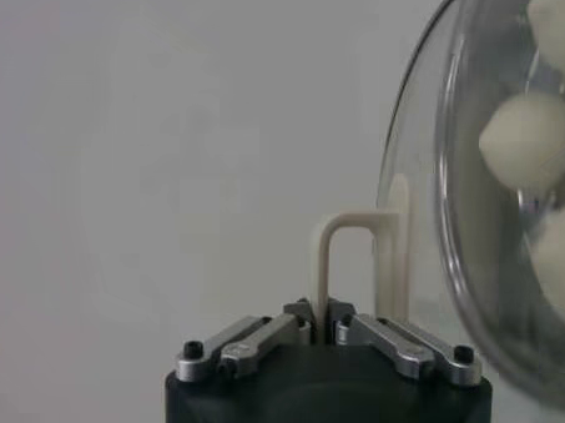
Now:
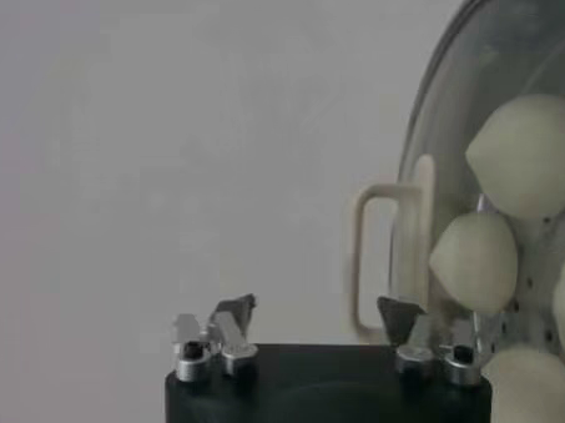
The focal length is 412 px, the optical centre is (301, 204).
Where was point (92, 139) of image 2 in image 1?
[84, 88]
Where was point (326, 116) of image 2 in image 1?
[334, 52]
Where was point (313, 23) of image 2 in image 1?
out of view
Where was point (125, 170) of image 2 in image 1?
[121, 120]
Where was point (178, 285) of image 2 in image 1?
[185, 239]
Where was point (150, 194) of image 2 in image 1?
[149, 144]
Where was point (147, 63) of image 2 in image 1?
[139, 3]
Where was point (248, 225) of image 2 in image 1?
[256, 172]
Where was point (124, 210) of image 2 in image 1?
[122, 163]
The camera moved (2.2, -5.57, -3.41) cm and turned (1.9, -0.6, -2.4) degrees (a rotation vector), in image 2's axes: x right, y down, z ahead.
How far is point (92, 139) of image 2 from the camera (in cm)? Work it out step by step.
Match in image 1: (84, 88)
Lens distortion: small
With the camera's turn undone = (84, 88) rotated by (-1.9, 0.6, 2.4) degrees = (96, 94)
Disparity in y = 94 - 139 = -45 px
Pixels from centre = 94 - 204 = -110 px
Depth = (focal length · move down - pixels from centre · move ahead) / disparity = (412 · (-5.57) - (-110) · (-3.41)) / (-45) = (-2294.84 - 375.1) / (-45) = -2669.94 / (-45) = 59.3 cm
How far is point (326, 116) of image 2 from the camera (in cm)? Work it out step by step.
Match in image 1: (334, 52)
Lens distortion: small
With the camera's turn undone = (334, 52) rotated by (-1.9, 0.6, 2.4) degrees = (344, 69)
Disparity in y = 69 - 116 = -47 px
Pixels from centre = 69 - 204 = -135 px
Depth = (focal length · move down - pixels from centre · move ahead) / disparity = (412 · (-5.57) - (-135) · (-3.41)) / (-47) = (-2294.84 - 460.35) / (-47) = -2755.19 / (-47) = 58.6 cm
